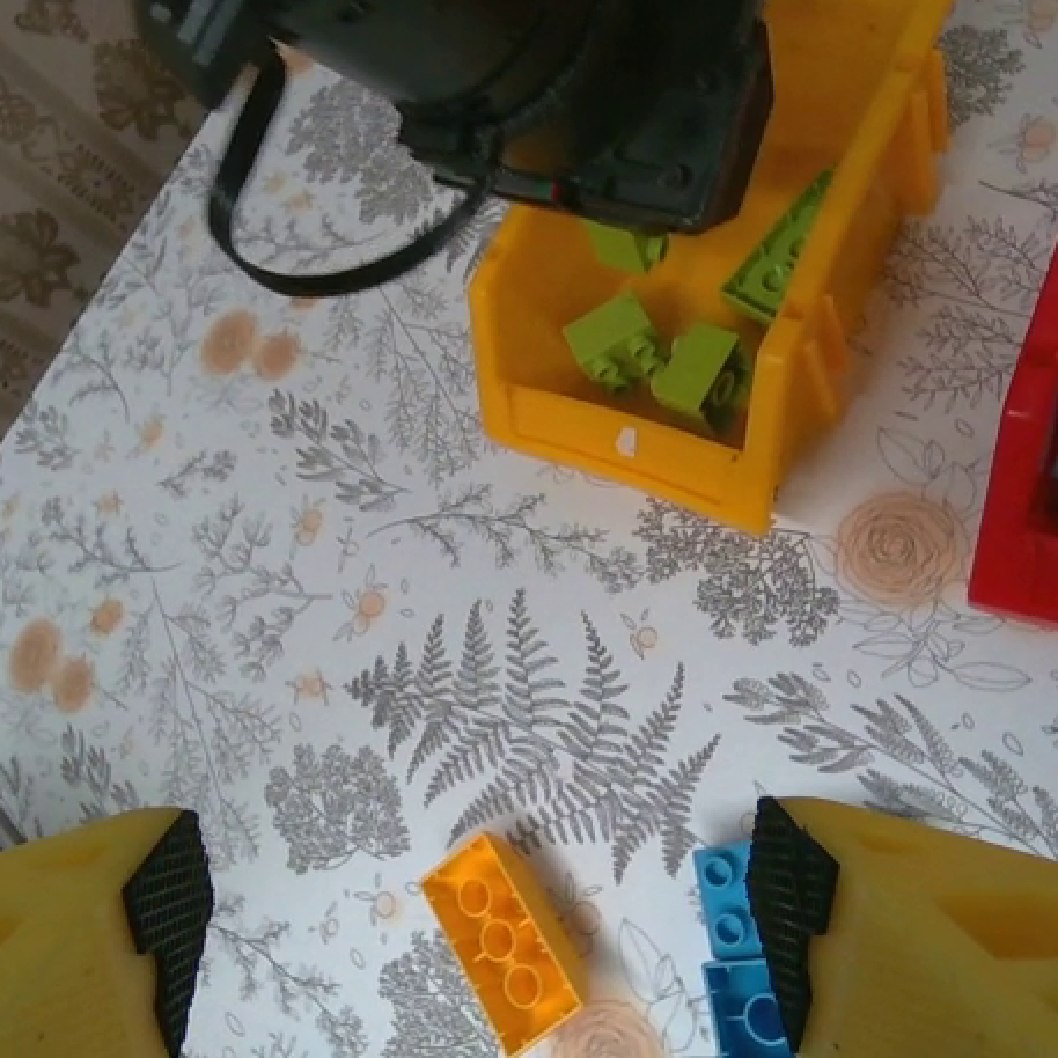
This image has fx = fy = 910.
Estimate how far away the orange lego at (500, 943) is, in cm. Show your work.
Actual size ≈ 3.9 cm
Opposite edges: (459, 964), (562, 912)
Size in pixels = √((562 - 459)² + (964 - 912)²) = 115 px
Distance = focal length × actual size / size in pixels = 910 × 3.9 / 115 = 30.9 cm
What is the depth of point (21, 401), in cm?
64.6
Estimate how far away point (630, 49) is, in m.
0.21
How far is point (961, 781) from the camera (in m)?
0.27
